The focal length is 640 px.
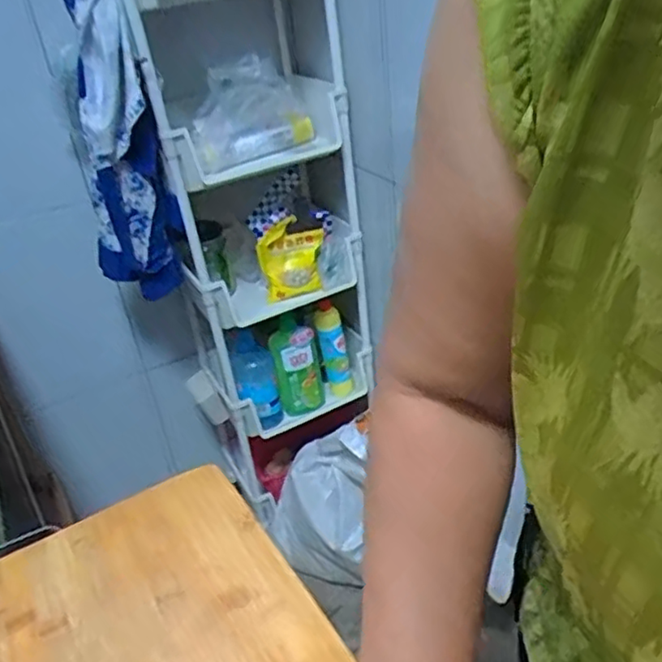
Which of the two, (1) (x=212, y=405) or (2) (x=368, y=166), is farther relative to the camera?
(1) (x=212, y=405)

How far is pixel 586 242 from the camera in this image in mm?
229

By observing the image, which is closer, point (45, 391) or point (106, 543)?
point (106, 543)

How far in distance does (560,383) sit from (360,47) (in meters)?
0.973

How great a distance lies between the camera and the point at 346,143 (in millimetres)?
1159

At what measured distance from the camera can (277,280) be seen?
4.121 feet

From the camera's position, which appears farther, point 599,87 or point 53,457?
point 53,457

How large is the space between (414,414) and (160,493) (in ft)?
0.944

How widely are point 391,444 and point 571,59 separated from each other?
0.716ft

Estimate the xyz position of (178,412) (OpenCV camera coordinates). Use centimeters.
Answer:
(-36.3, 19.4, 153.8)

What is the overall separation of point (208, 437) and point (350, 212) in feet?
2.263

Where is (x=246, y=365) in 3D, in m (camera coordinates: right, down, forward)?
(-0.173, 0.070, 1.313)

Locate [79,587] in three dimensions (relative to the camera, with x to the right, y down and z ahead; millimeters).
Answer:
(-186, 190, 477)

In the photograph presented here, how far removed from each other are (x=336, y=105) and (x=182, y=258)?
1.254 feet

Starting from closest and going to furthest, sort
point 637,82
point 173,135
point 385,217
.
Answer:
point 637,82, point 173,135, point 385,217

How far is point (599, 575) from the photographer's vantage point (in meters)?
0.246

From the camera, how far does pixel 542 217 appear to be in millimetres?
228

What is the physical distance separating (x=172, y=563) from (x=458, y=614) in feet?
0.798

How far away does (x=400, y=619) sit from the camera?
33.8 centimetres

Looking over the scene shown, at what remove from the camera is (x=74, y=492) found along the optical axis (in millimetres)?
1437

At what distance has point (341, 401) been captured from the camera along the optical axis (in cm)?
144.6

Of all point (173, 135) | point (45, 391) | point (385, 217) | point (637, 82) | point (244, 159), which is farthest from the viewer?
point (45, 391)

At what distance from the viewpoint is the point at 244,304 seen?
1.357 m
